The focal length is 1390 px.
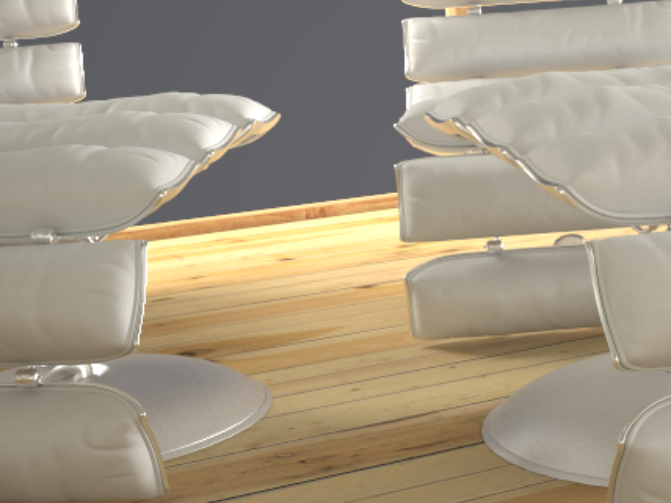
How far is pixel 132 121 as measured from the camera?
1786 mm

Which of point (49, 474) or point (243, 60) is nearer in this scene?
point (49, 474)

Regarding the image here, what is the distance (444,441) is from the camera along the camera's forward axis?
172cm

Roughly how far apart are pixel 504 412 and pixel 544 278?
0.43 m

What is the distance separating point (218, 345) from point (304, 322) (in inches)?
7.3

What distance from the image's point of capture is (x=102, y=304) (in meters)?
1.51

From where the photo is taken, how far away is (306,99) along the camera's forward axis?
3756 millimetres

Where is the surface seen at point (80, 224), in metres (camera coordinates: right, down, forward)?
(-0.29, -0.03, 1.62)

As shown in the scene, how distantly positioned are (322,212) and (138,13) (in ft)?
2.35

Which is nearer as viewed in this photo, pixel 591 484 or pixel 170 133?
pixel 591 484

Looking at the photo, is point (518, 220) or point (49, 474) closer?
point (49, 474)

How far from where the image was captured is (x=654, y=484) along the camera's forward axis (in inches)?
50.0

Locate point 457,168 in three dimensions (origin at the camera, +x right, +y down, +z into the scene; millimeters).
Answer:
(183, -125, 2092)

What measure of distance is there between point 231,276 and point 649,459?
5.98 ft

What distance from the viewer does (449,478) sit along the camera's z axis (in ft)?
5.20

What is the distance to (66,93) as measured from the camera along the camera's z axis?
2.94 metres

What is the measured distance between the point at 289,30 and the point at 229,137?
6.41 ft

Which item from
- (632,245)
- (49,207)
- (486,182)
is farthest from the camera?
(486,182)

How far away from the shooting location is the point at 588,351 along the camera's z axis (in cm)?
208

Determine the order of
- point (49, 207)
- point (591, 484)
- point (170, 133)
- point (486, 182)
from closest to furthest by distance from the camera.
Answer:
1. point (591, 484)
2. point (49, 207)
3. point (170, 133)
4. point (486, 182)

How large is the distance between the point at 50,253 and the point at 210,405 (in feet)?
1.37

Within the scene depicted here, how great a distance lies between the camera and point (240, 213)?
3.73 meters

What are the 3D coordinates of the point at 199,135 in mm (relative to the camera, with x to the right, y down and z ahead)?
(-168, -146, 1756)
